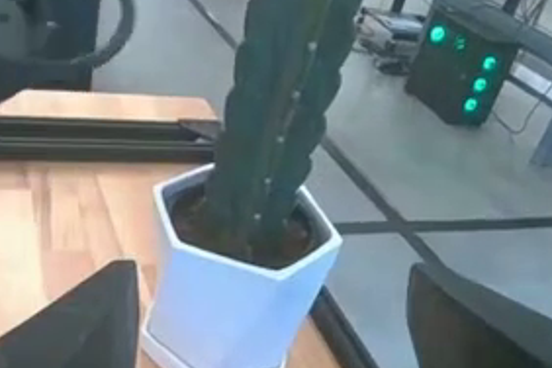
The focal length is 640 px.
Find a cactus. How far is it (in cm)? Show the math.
Location: (290, 61)
Opposite edges: (237, 50), (339, 77)
Apparent size = sqrt((339 - 237)^2 + (77 - 50)^2) = 106 px
Physical size ≈ 6.5 cm
Depth = focal length * physical size / apparent size = 640 * 6.5 / 106 = 39.2 cm
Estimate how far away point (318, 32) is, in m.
0.37
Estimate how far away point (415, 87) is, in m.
3.68
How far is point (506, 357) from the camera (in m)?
0.07
